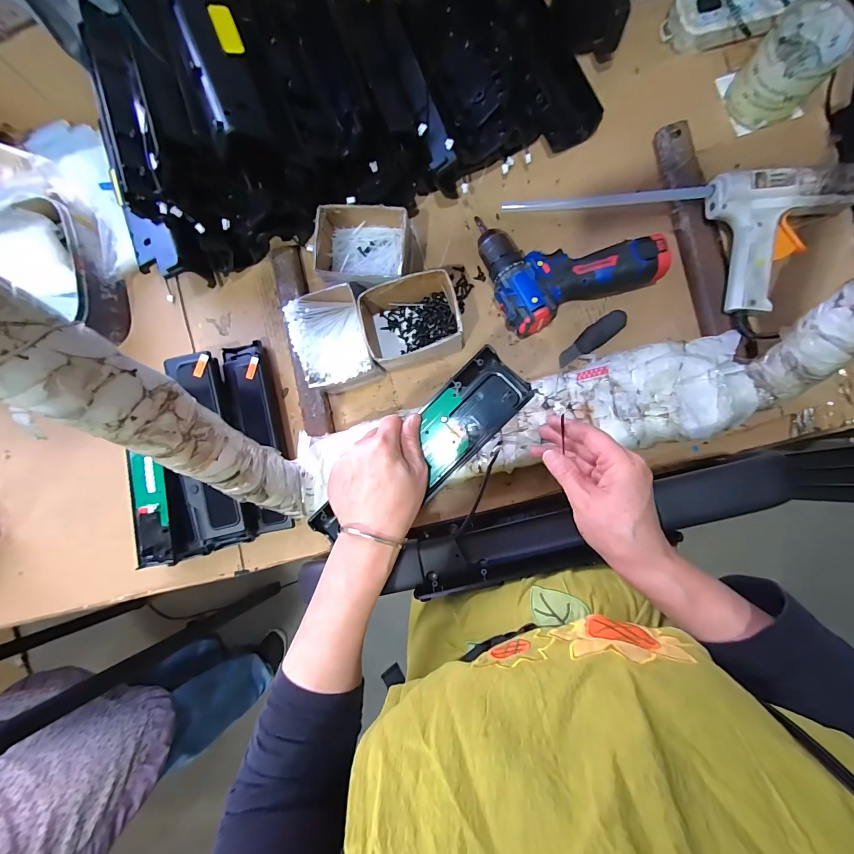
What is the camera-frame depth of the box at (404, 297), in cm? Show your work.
Edge pixels: (364, 334), (459, 310)
Physical size across the line of sight ≈ 13.0 cm
Size in the image = √((459 − 364)² + (334 − 310)²) = 98 px
Focal length ≈ 380 px
Distance from the camera = focal length × physical size / size in the image = 380 × 13.0 / 98 = 50.4 cm
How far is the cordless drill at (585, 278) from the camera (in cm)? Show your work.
Edge pixels: (477, 245), (671, 263)
Physical size across the line of sight ≈ 25.3 cm
Size in the image = √((671 − 477)² + (263 − 245)²) = 195 px
Distance from the camera = focal length × physical size / size in the image = 380 × 25.3 / 195 = 49.3 cm
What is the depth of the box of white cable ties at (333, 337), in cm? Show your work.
Edge pixels: (314, 291), (349, 389)
Physical size across the line of sight ≈ 13.9 cm
Size in the image = √((349 − 314)² + (389 − 291)²) = 104 px
Distance from the camera = focal length × physical size / size in the image = 380 × 13.9 / 104 = 50.8 cm
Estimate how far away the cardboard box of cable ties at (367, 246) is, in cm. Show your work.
Edge pixels: (312, 251), (421, 252)
Physical size across the line of sight ≈ 14.7 cm
Size in the image = √((421 − 312)² + (252 − 251)²) = 109 px
Distance from the camera = focal length × physical size / size in the image = 380 × 14.7 / 109 = 51.2 cm
